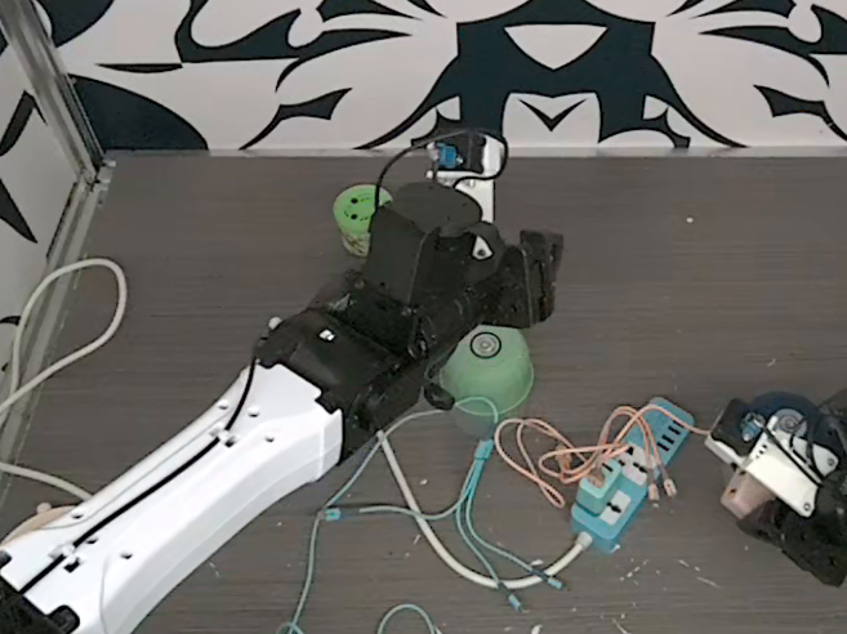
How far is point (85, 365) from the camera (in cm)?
102.2
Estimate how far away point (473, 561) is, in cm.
89.1
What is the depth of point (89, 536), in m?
0.455
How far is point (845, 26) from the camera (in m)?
1.131
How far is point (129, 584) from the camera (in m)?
0.447
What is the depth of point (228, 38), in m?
1.133
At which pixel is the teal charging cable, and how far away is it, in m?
(436, 460), 0.947 m
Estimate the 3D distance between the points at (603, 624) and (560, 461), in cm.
14.8
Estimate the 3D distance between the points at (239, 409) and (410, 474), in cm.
44.5
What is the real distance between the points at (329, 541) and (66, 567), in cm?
47.5
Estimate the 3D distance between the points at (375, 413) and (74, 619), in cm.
19.2
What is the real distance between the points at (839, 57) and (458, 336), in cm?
72.1
